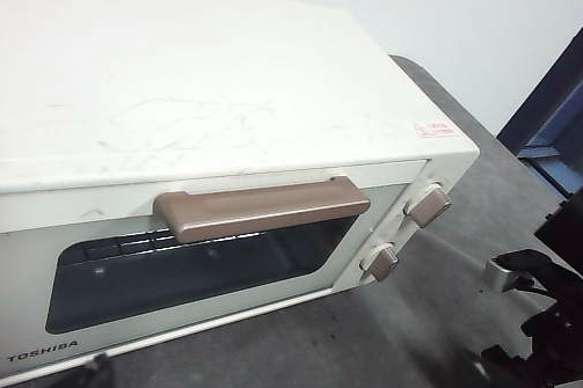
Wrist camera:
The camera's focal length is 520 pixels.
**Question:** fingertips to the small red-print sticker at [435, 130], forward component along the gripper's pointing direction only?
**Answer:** 29.8 cm from the fingertips.

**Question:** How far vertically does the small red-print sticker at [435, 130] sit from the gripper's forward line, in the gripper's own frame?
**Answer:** Nudge it 1.0 cm up.

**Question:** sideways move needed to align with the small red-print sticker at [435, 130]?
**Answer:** Close to 11.2 cm to the right.

